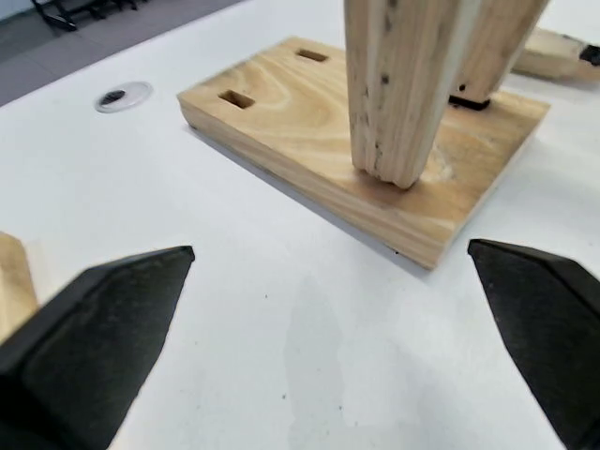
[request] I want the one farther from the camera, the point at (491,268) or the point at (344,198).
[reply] the point at (344,198)
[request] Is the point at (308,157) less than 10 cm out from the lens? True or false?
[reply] false
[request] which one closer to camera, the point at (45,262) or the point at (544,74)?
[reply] the point at (45,262)
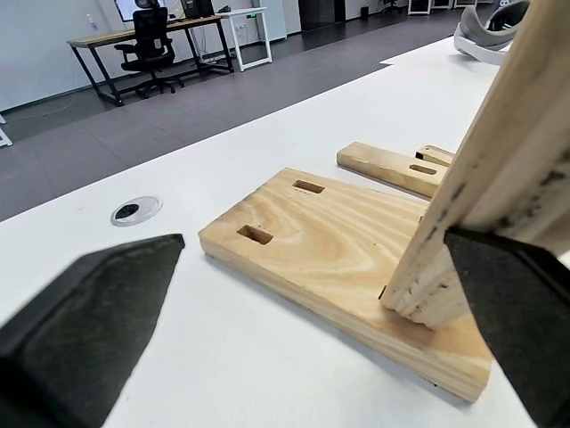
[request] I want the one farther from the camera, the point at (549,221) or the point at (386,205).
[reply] the point at (386,205)
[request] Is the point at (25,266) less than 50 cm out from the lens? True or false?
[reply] true
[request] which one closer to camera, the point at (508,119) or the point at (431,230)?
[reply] the point at (508,119)
